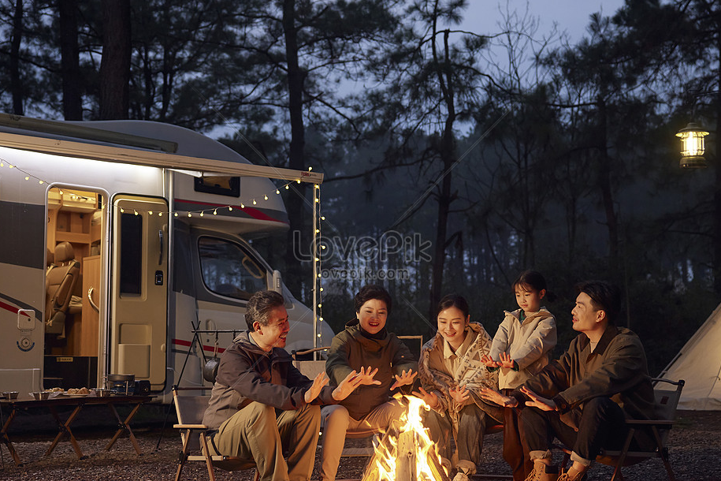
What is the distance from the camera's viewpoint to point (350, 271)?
1565 cm

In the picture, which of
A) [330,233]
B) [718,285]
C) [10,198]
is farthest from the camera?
[330,233]

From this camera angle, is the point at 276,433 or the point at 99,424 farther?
the point at 99,424

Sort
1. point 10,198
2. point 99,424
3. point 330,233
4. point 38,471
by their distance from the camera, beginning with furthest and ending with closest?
1. point 330,233
2. point 99,424
3. point 10,198
4. point 38,471

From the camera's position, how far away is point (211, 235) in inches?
338

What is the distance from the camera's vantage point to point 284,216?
911 centimetres

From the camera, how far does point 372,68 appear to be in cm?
1562

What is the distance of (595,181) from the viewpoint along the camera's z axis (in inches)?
644

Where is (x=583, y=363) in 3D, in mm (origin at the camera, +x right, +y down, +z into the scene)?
(1185, 655, 4564)

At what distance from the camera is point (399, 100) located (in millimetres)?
15252

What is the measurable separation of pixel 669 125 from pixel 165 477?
12.7m

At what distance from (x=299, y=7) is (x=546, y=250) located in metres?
6.62

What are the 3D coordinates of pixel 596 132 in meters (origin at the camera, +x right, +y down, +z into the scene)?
(4.42, -2.02, 16.14)

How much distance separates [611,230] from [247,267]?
29.7 ft

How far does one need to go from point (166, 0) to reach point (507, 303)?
792 cm

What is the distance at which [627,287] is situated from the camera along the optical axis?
1401cm

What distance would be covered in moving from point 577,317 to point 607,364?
31 cm

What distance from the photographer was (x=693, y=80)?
15.3m

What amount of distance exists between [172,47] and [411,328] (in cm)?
651

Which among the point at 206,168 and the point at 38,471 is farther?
the point at 206,168

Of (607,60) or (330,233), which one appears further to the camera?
(330,233)

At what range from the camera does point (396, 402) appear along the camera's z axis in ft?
15.6

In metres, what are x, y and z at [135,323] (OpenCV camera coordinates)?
(-2.00, 0.74, 7.64)
